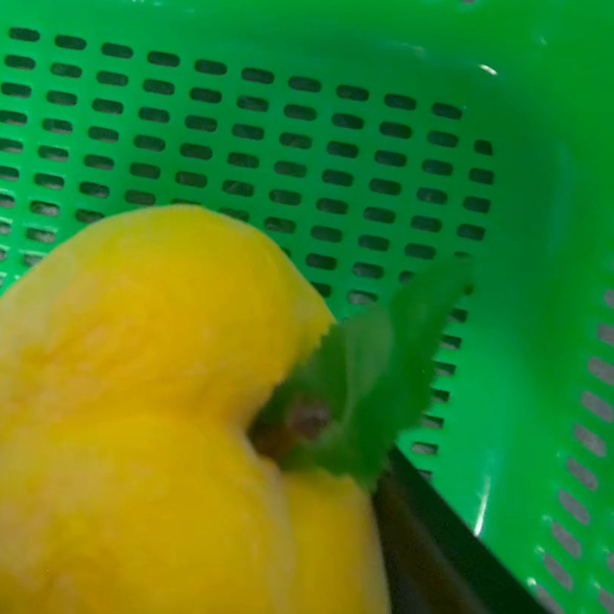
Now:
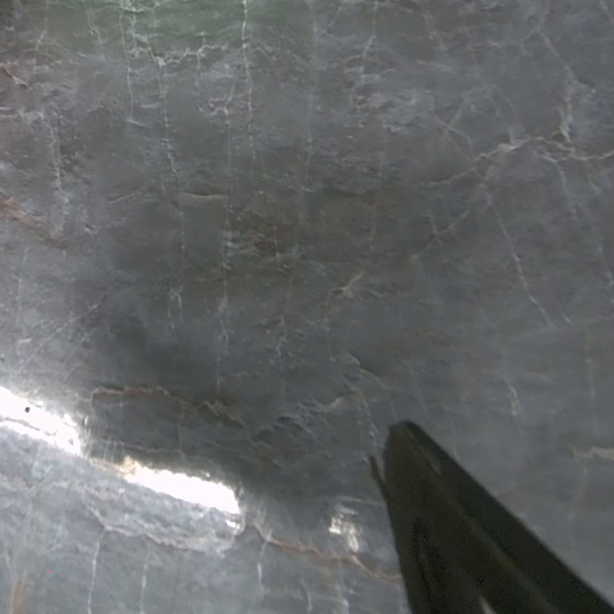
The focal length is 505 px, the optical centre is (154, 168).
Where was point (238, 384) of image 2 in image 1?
out of view
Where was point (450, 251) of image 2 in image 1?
out of view
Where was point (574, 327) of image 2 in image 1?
out of view
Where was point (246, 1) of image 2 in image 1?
out of view
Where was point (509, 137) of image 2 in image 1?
out of view
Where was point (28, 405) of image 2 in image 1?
out of view
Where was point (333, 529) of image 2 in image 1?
out of view
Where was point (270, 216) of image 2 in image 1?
out of view
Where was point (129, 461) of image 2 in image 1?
out of view
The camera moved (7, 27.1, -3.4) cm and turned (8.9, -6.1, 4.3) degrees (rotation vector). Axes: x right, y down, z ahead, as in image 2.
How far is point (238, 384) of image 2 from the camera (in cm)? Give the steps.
Same point in image 1: out of view, so can't triangulate
Depth by eye ≈ 12.8 cm
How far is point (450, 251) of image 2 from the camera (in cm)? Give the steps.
Same point in image 1: out of view, so can't triangulate
Depth by eye ≈ 12.2 cm
